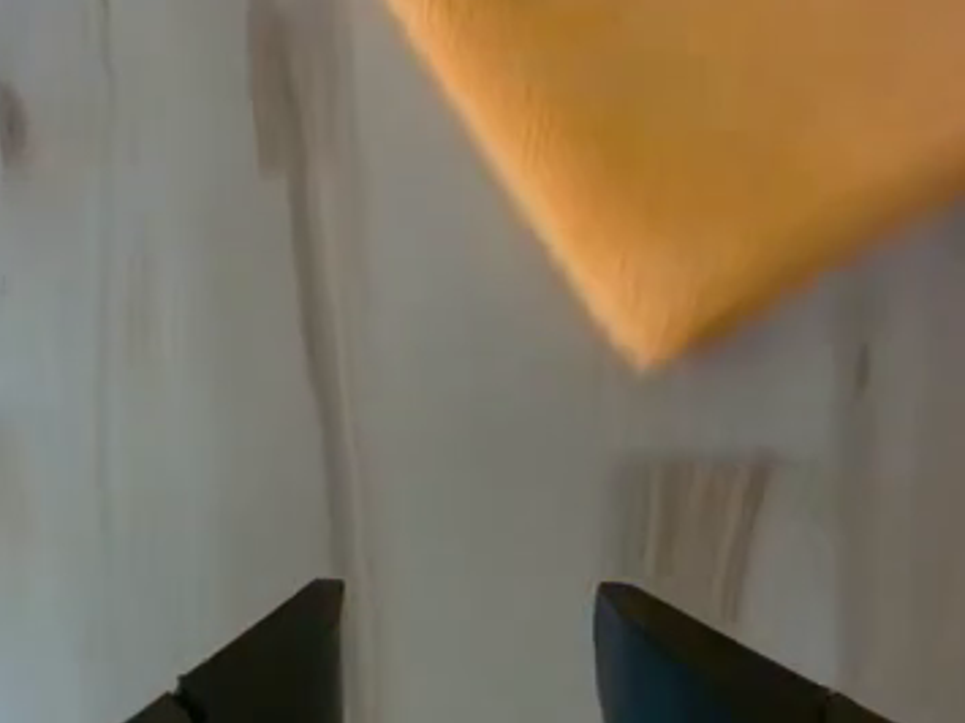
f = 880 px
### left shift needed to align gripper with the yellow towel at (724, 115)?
No.

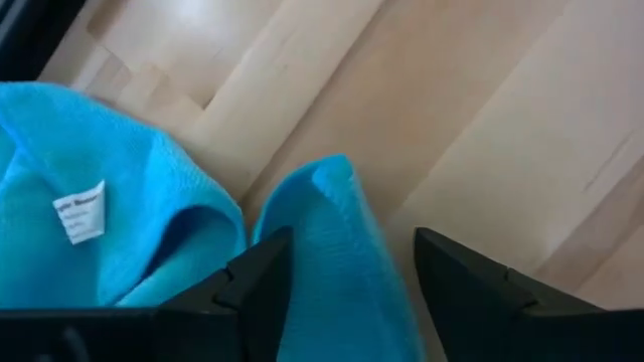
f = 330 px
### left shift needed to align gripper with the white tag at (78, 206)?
Yes.

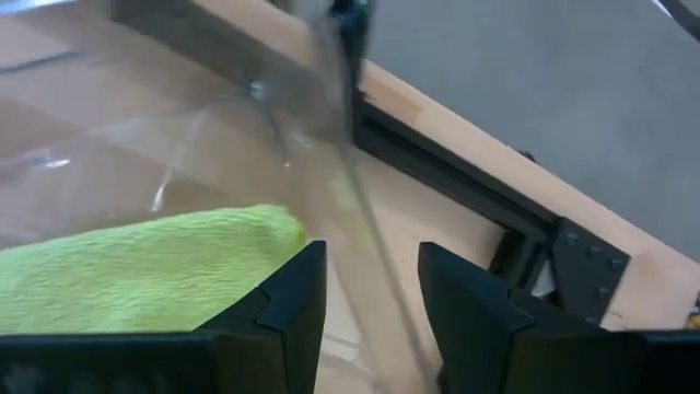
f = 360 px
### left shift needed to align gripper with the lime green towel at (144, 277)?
Yes.

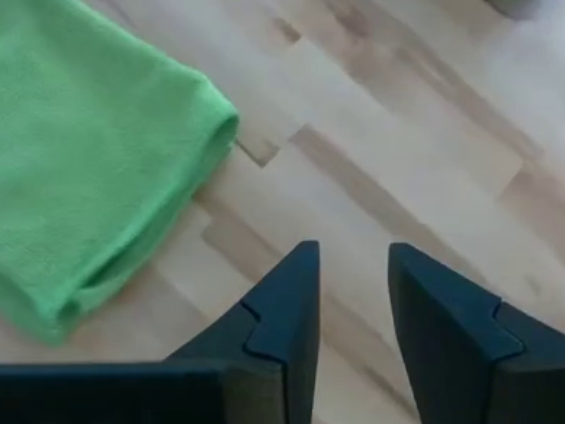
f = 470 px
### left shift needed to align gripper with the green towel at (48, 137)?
Yes.

